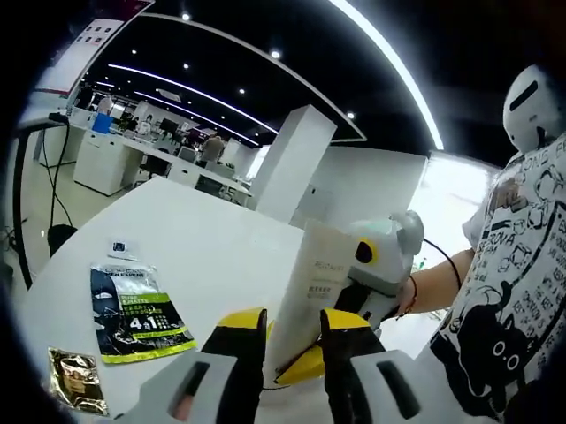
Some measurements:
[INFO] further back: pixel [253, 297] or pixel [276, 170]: pixel [276, 170]
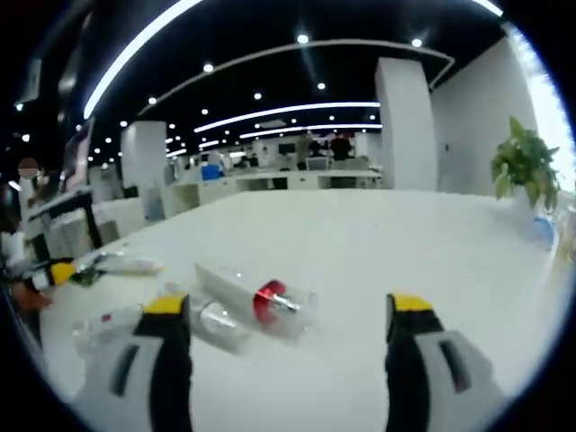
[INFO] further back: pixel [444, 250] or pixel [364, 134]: pixel [364, 134]
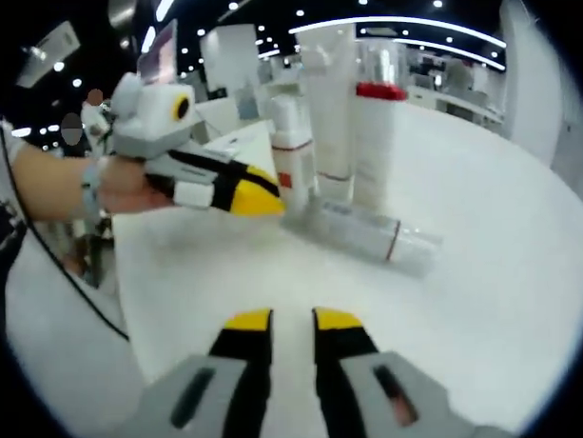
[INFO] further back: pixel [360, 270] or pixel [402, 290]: pixel [360, 270]
